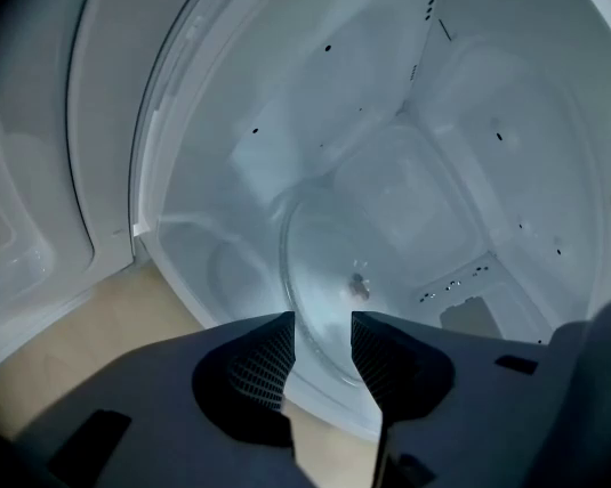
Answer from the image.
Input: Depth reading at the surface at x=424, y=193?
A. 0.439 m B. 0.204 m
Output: B.
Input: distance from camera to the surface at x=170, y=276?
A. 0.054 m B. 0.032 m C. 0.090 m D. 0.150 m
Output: C.
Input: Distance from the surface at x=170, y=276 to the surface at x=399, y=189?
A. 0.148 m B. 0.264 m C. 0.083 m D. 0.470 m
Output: B.
